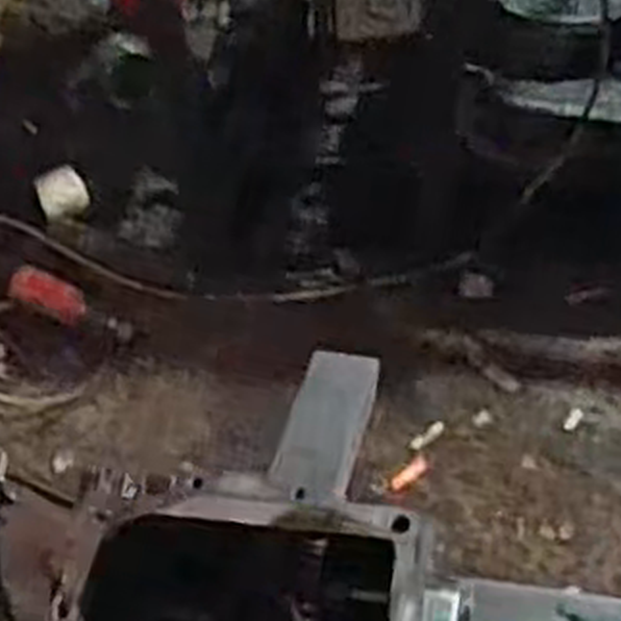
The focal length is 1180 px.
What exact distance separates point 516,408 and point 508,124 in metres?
0.397

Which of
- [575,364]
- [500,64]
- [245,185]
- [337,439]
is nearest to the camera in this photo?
[337,439]

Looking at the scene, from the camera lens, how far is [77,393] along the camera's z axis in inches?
67.77

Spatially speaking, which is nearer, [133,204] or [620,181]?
[620,181]

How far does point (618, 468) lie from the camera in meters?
1.605

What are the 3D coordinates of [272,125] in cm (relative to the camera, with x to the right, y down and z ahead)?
(-6.3, -30.0, 191.5)

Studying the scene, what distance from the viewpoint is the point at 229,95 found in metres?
1.896

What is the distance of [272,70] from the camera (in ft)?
6.212

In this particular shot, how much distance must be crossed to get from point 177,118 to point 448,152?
0.499m

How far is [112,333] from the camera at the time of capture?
1750mm

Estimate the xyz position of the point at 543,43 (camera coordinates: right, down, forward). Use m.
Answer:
(0.306, -0.352, 1.557)

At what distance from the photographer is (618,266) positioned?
1.748 m

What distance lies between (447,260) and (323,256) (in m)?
0.186

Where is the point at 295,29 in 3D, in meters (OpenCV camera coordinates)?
(-0.025, -0.447, 1.876)

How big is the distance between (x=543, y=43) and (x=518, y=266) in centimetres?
33.9

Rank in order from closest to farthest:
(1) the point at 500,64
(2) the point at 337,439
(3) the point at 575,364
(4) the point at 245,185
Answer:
1. (2) the point at 337,439
2. (1) the point at 500,64
3. (3) the point at 575,364
4. (4) the point at 245,185

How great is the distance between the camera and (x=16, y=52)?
2.068 m

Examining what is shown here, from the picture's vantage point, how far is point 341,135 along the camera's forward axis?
1.938 m

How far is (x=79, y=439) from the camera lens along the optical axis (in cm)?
165.8

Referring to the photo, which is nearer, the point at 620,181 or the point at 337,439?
the point at 337,439

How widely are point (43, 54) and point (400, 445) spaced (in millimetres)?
969

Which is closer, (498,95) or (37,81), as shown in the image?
(498,95)

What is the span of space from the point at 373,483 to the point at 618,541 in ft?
1.068
